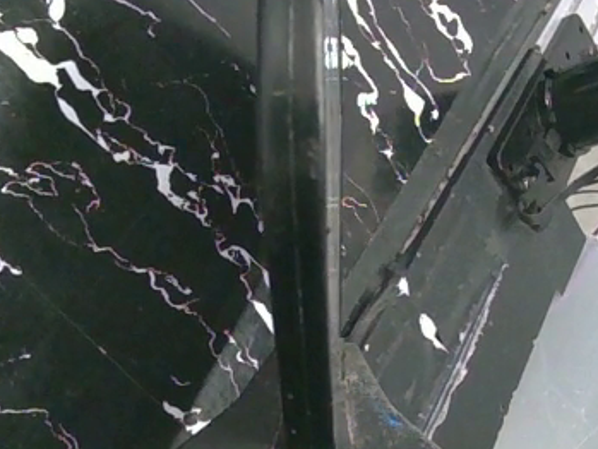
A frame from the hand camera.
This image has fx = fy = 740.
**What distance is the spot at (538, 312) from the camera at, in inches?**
19.8 in.

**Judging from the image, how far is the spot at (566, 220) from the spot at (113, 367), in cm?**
37.5 cm.

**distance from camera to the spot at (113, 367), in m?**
0.299 m.

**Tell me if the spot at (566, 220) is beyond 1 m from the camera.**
No.

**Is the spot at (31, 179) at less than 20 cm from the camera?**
No.

